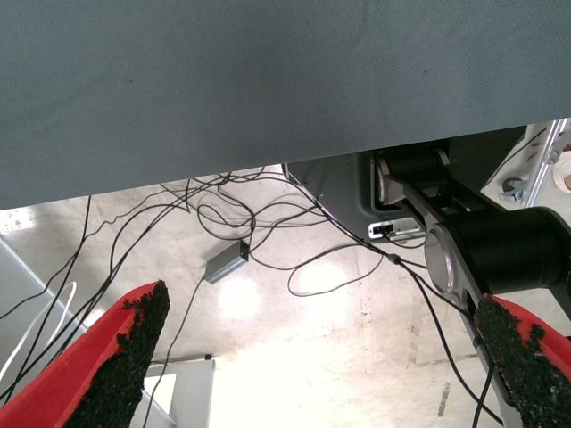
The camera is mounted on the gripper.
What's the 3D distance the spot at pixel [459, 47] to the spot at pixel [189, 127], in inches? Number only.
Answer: 6
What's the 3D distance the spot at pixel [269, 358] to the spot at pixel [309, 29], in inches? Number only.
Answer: 75
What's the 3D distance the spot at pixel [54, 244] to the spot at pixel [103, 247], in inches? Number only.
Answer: 7
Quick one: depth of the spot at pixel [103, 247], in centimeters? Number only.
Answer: 130
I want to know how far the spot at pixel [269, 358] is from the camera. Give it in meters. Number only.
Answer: 1.86
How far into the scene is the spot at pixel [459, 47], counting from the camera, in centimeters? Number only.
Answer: 18
